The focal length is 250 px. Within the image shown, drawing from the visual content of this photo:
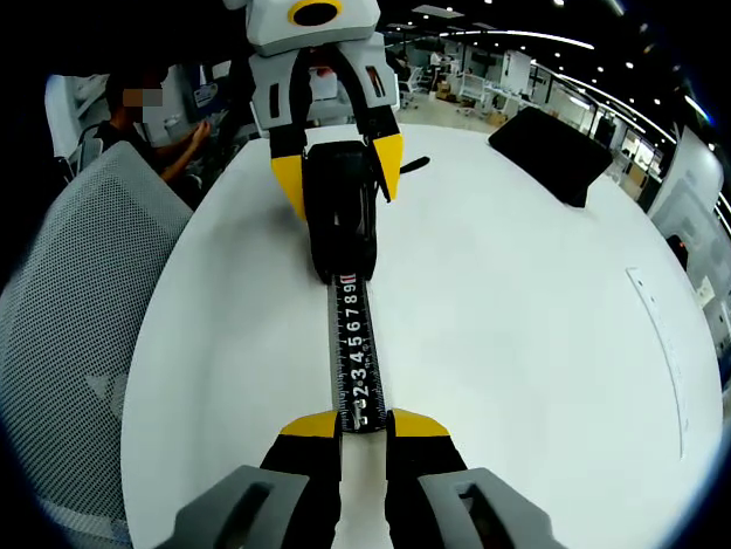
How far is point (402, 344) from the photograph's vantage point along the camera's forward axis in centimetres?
15.1

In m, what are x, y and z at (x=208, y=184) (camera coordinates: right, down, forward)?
(-0.629, -0.373, 0.813)

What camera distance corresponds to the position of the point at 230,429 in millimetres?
113

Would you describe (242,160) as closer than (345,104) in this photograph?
Yes

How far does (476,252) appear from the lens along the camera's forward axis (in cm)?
20.1

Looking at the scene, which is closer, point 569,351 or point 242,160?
point 569,351

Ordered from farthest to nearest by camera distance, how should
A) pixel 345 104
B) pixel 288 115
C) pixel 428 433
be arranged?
pixel 345 104 → pixel 288 115 → pixel 428 433

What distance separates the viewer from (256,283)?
0.183m

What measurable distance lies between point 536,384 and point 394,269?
0.448 ft

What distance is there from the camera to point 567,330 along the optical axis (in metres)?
0.148

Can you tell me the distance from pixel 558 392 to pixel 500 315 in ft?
0.248

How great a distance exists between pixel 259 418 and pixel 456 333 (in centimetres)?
13.8

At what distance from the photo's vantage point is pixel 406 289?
0.179 m

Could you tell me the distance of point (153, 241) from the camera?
0.734 feet

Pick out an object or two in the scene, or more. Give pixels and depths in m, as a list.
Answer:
- blade (353, 344): 0.140 m

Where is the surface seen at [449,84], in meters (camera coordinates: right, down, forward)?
(1.423, -3.251, 3.139)

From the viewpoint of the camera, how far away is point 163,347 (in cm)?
14.4

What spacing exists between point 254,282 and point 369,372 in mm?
117
